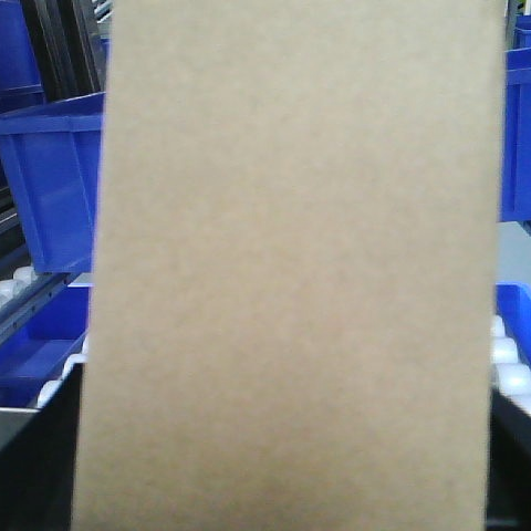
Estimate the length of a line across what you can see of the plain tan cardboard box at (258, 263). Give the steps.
Real size ≈ 5.7 cm
Opposite edges: (97, 257), (493, 274)
Size in the image = √((493 − 97)² + (274 − 257)²) = 396 px
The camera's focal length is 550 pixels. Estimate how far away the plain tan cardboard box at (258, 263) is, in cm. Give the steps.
Depth = focal length × real size ÷ size in the image = 550 × 5.7 ÷ 396 = 7.9 cm
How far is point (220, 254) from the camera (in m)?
0.079
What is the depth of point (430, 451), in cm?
7.9
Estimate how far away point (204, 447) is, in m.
0.081
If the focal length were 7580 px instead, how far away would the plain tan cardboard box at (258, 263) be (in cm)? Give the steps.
Depth = focal length × real size ÷ size in the image = 7580 × 5.7 ÷ 396 = 109.1 cm
